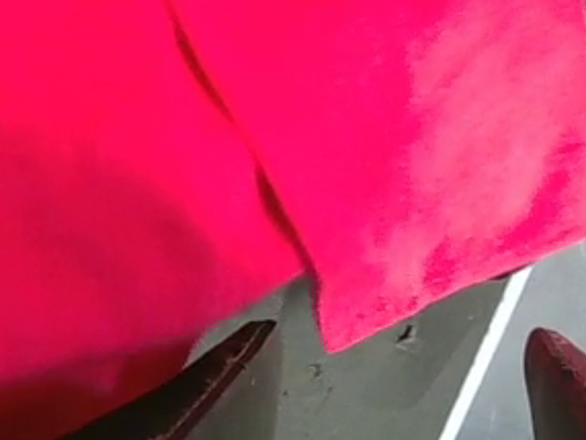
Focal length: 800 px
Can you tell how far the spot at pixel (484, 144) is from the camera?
14.9 cm.
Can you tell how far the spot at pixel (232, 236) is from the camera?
12.9 cm.
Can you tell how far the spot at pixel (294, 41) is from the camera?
12.4 cm.
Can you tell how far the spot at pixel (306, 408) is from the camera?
18.9 cm.
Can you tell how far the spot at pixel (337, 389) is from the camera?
19.5 cm.
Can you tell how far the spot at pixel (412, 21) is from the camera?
13.1 cm.
